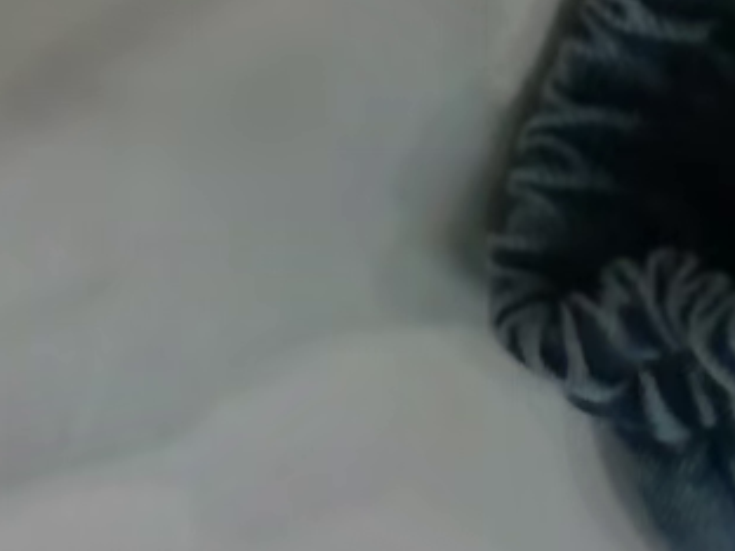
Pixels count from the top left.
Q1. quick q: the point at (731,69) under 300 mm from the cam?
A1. Yes.

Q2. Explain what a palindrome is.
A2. A palindrome is a word or phrase that reads the same forwards and backwards.

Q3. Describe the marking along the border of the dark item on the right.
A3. pale, looped stitching

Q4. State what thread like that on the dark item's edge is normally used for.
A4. sewing and finishing fabric edges

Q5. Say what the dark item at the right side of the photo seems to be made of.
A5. It seems to be made of dark blue fabric.

